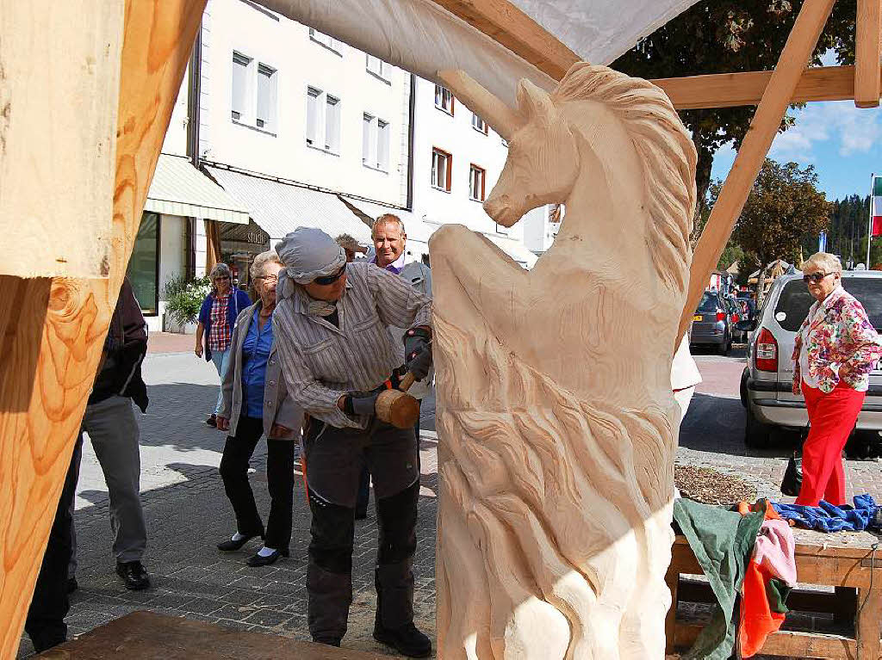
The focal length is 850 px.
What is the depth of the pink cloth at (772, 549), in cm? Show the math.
Endpoints: (783, 520), (787, 586)
Physical size ≈ 23.6 cm
Apparent size = √((787 − 783)² + (586 − 520)²) = 66 px
Distance from the camera = focal length × physical size ÷ apparent size = 850 × 23.6 ÷ 66 = 303.9 cm
